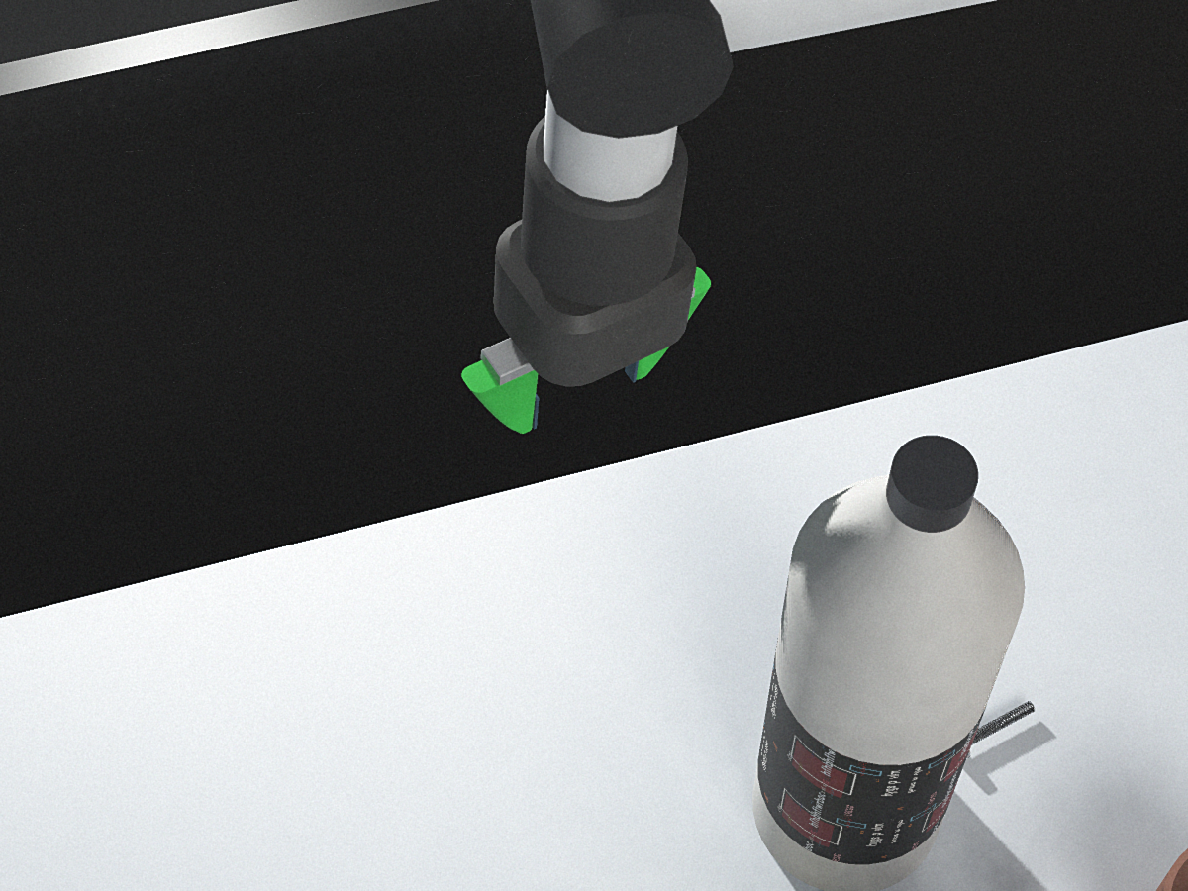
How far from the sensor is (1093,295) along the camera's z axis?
1.56 m

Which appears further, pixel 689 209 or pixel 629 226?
pixel 689 209

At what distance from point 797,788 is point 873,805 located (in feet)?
0.12

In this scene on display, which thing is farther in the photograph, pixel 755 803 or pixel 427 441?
pixel 427 441

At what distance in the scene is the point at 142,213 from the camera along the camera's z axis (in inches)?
46.72

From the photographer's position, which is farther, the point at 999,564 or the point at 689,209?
the point at 689,209

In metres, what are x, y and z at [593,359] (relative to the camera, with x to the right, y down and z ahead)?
(0.000, -0.031, 0.777)

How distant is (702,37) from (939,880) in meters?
0.49

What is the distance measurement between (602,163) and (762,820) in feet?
1.29

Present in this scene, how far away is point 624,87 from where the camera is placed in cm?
66.2

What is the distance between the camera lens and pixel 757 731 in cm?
103.0

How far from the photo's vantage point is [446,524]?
108.8 cm

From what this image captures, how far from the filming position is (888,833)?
92.3cm

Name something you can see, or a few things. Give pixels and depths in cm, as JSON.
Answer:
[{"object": "bottle", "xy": [883, 668], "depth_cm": 78.7}]

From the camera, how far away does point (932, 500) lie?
2.422 feet

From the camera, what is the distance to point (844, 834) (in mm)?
925

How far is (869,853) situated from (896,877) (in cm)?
4.7

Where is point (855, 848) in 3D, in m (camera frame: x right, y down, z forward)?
(0.114, 0.175, 0.938)
